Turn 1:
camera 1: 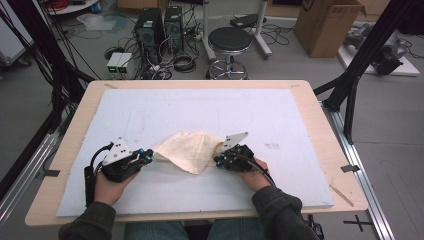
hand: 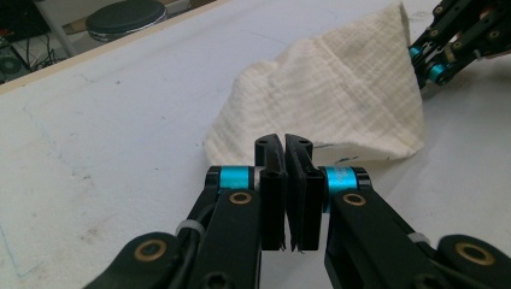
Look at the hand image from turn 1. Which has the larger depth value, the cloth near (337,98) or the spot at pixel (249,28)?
the spot at pixel (249,28)

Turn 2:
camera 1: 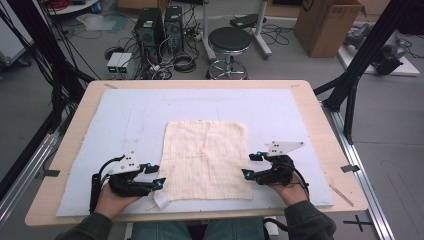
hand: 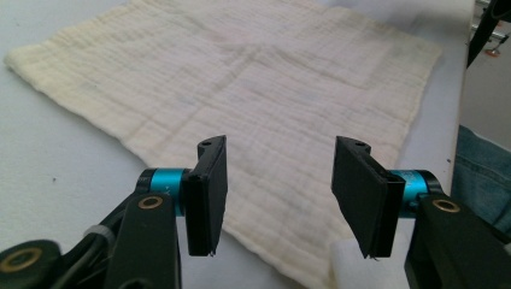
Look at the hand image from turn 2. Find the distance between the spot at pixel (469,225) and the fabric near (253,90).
17.5 cm

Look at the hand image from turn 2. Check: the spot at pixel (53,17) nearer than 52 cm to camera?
yes

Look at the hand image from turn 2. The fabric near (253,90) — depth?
21.5 cm

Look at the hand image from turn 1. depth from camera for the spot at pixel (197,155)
22.3 cm

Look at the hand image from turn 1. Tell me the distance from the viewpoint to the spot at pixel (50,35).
155.3 cm

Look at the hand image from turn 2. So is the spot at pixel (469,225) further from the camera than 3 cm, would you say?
yes

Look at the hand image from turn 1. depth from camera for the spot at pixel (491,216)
16.7 cm

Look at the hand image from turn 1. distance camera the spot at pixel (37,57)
144.3 cm

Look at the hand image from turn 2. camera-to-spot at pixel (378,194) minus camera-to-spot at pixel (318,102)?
-14.3 cm

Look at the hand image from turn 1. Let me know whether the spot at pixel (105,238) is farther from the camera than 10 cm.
yes

